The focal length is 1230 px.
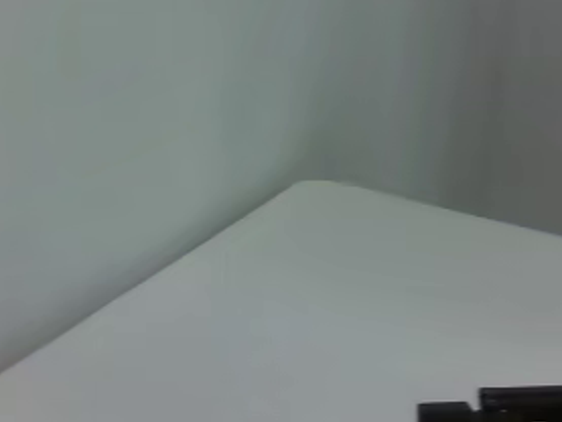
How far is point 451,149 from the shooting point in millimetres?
1120

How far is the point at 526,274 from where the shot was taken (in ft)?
2.54

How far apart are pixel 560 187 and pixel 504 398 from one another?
731 millimetres

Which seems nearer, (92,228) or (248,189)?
(92,228)

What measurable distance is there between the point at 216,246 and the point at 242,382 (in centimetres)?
16.2

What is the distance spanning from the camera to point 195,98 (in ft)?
2.35

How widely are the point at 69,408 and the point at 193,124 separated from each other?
0.675ft

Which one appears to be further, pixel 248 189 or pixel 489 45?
pixel 489 45

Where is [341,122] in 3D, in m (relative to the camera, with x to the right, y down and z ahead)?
(0.044, -0.064, 0.902)

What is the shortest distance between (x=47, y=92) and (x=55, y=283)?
0.11 m

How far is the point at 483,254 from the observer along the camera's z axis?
79.9 centimetres

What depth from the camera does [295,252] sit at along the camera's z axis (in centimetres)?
77.4

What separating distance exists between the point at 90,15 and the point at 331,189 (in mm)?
313

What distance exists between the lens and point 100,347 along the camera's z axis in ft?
2.10

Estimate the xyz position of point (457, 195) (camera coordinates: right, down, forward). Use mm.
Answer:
(164, -15, 1167)

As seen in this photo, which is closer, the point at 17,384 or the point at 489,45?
the point at 17,384

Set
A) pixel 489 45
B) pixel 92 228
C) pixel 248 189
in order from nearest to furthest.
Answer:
pixel 92 228, pixel 248 189, pixel 489 45

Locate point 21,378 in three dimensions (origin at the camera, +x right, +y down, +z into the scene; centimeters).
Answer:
(-12.7, 8.2, 60.3)

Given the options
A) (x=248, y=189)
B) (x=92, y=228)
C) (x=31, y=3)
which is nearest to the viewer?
(x=31, y=3)

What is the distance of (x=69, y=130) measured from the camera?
0.62 meters

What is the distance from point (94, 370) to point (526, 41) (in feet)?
2.09

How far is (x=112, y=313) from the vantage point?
0.68m

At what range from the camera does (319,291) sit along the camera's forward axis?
0.72 m
